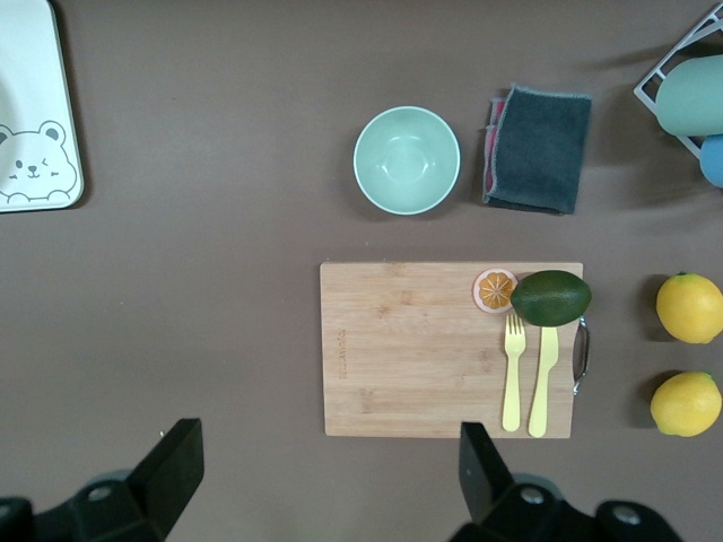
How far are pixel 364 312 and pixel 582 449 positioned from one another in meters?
0.356

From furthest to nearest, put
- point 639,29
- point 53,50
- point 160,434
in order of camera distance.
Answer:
point 160,434 → point 53,50 → point 639,29

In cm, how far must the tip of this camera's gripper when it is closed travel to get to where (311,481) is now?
52.4

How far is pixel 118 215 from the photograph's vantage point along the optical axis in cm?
58.2

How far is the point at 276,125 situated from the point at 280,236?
0.140 m

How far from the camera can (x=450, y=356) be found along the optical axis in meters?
0.570

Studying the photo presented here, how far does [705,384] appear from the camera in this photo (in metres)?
0.524

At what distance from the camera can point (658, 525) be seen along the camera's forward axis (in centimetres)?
9.2

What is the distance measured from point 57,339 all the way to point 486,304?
596 mm

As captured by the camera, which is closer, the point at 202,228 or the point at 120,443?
the point at 202,228

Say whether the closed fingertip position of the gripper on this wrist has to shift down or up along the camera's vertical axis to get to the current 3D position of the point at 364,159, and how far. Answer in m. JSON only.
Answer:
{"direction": "up", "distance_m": 0.194}

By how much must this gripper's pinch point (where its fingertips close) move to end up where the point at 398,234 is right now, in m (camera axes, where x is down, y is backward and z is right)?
(-0.109, -0.399, 0.054)

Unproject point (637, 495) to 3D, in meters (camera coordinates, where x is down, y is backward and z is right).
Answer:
(0.308, -0.599, 0.378)

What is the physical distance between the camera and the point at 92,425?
0.633 metres

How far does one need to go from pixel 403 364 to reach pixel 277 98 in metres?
0.376

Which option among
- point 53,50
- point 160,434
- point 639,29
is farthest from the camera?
point 160,434

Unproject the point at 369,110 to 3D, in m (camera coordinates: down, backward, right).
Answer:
(-0.202, -0.541, 0.007)

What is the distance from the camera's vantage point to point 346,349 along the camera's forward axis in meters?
0.578

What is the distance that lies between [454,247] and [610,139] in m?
0.229

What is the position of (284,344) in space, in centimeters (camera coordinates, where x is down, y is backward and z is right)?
(9.8, -59.6, -10.9)

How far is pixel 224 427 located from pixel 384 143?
1.469ft

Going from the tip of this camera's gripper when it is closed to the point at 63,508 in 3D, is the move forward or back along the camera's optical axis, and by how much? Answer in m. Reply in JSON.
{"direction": "back", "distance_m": 0.063}

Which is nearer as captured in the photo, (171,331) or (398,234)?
(398,234)

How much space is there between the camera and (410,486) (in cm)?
61.6

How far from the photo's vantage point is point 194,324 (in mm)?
600

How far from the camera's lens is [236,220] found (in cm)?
57.4
